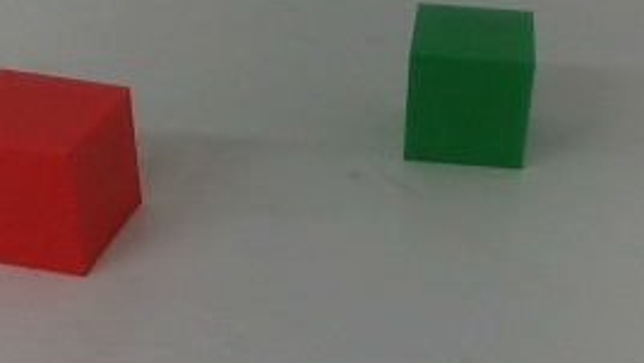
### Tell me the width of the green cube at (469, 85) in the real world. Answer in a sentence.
To grasp the green cube at (469, 85), the gripper must open about 5.0 centimeters.

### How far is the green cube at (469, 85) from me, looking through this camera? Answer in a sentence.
The z-distance from the camera to the green cube at (469, 85) is 43.8 centimeters.

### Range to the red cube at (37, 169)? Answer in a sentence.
The z-distance from the camera to the red cube at (37, 169) is 36.6 centimeters.

